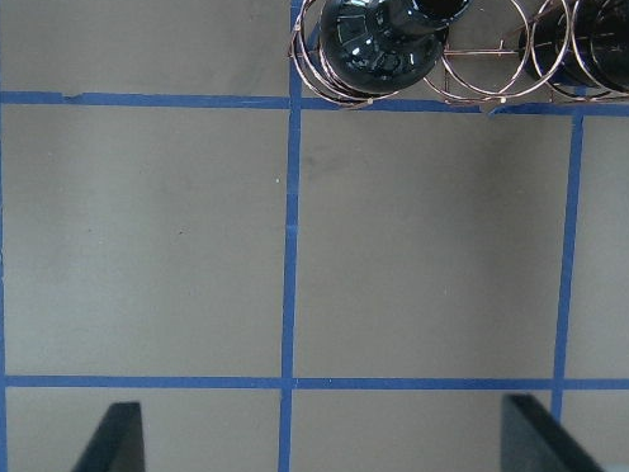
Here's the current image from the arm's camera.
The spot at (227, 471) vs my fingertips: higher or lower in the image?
lower
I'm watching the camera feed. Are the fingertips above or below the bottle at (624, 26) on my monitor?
below
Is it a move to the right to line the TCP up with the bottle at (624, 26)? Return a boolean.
true
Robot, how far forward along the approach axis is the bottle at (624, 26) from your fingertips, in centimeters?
19.2 centimeters
